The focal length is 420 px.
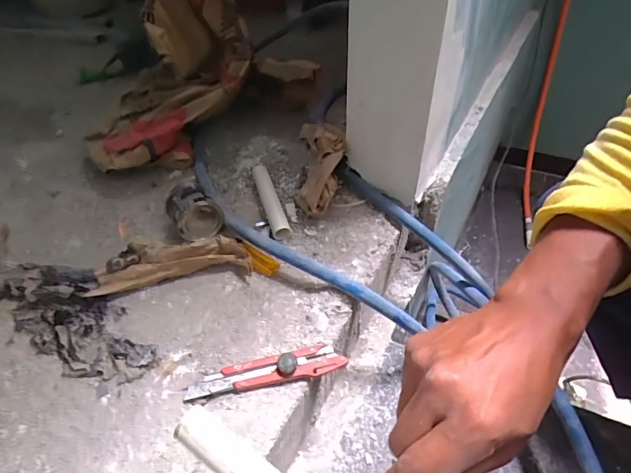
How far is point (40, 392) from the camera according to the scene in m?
0.438

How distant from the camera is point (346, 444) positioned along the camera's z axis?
0.534 metres

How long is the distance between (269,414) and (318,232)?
0.266 metres

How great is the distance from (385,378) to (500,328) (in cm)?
35.4

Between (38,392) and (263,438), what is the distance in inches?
9.54

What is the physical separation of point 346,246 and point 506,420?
37.7cm

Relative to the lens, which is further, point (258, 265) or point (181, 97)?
point (181, 97)

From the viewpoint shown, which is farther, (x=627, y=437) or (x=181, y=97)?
(x=181, y=97)

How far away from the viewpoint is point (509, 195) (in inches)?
62.32

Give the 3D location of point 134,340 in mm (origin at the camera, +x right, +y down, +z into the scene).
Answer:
(-207, 119, 479)

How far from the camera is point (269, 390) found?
1.465ft

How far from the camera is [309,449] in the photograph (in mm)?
525

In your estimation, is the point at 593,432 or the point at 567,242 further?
the point at 593,432

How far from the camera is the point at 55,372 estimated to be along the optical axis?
1.491ft

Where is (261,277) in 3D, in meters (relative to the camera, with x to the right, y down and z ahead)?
(-0.072, 0.055, 0.560)

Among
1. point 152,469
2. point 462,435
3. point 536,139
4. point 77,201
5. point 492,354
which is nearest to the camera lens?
point 462,435

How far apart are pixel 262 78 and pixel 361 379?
55.4 cm

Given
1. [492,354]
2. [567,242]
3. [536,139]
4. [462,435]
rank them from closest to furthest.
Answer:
1. [462,435]
2. [492,354]
3. [567,242]
4. [536,139]

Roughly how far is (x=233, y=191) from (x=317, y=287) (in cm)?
24.6

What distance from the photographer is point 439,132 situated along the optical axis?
64.3cm

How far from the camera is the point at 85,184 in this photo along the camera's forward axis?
702mm

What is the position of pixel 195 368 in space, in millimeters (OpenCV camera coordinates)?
(-131, 144, 459)

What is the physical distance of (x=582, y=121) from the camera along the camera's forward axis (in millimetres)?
1626
